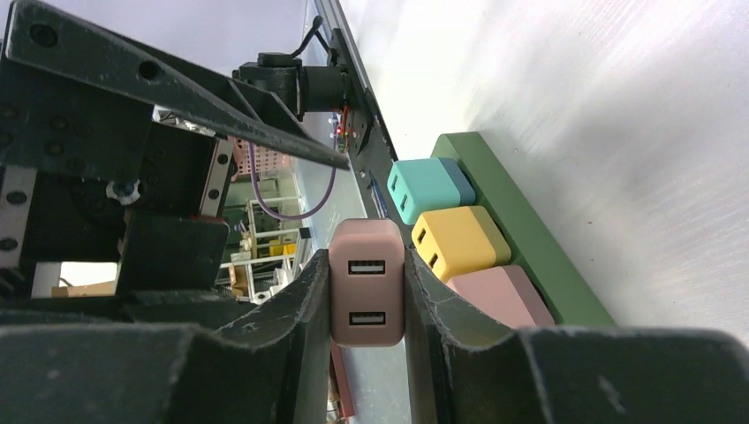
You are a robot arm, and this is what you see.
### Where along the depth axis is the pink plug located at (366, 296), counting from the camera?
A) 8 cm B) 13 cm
B

